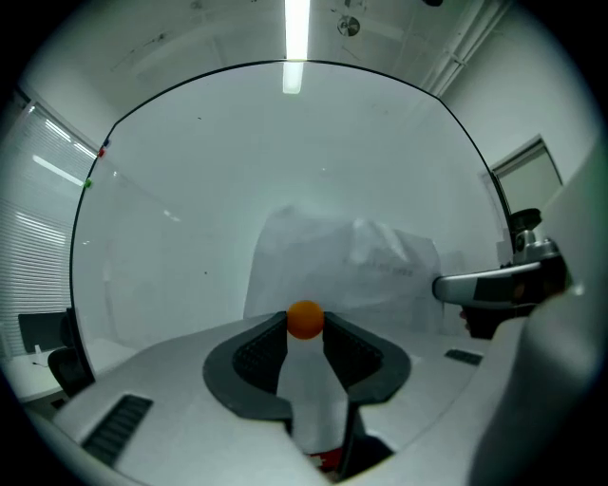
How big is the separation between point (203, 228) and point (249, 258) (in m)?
0.061

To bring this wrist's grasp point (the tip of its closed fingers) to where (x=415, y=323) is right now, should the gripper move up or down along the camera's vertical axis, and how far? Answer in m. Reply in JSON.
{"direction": "down", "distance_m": 0.039}

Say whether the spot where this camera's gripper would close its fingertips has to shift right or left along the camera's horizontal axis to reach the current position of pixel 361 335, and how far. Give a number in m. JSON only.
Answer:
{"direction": "right", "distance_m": 0.022}

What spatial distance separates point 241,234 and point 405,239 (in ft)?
0.561

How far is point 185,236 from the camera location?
0.420 feet

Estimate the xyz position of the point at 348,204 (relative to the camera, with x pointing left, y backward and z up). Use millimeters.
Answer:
(-46, -143, 40)

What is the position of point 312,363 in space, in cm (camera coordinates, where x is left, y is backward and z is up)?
(-0.8, -11.4, -11.6)

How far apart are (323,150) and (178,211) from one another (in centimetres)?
18.6

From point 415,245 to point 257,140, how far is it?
226 mm

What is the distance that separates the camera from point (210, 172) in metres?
0.142

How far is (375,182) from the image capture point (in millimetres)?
151

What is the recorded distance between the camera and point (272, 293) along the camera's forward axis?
0.412 feet

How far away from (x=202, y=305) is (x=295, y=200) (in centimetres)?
14.0

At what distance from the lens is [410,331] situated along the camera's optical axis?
125 mm

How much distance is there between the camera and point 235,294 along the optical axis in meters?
0.122

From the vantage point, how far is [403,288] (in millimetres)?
131

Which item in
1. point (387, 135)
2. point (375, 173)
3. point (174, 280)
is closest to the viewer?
point (174, 280)

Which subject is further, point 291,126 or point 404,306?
point 291,126

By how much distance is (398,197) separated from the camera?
0.151m

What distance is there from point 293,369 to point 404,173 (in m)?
0.270

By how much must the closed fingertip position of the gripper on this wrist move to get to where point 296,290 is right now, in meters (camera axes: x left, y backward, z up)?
(0.014, -0.018, 0.009)

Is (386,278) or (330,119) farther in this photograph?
(330,119)

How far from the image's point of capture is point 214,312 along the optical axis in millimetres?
117

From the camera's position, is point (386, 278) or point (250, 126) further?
point (250, 126)

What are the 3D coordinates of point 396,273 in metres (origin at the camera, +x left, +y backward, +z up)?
(-0.097, -0.133, -0.032)

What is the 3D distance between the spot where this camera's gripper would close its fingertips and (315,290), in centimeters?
2.1

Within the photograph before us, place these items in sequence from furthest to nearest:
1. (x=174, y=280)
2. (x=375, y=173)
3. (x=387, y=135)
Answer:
(x=387, y=135)
(x=375, y=173)
(x=174, y=280)
